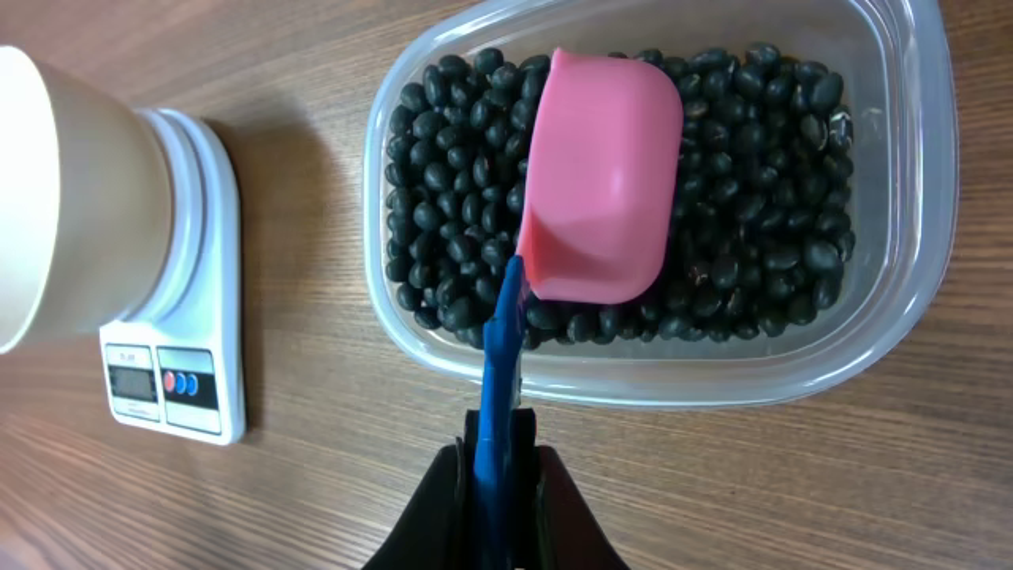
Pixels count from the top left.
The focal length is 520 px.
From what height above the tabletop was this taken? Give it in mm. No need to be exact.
206
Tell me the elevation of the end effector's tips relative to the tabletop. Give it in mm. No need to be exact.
124
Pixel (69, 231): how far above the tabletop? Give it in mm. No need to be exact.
98
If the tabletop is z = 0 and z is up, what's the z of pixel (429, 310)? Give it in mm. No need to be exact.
69
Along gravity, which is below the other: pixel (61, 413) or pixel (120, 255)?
pixel (61, 413)
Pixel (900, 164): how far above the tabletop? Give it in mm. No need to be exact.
68
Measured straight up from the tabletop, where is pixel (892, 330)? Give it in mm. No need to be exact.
70
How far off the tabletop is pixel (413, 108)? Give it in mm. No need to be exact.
71
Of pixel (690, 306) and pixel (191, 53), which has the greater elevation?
pixel (690, 306)
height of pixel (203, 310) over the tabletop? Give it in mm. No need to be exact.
24
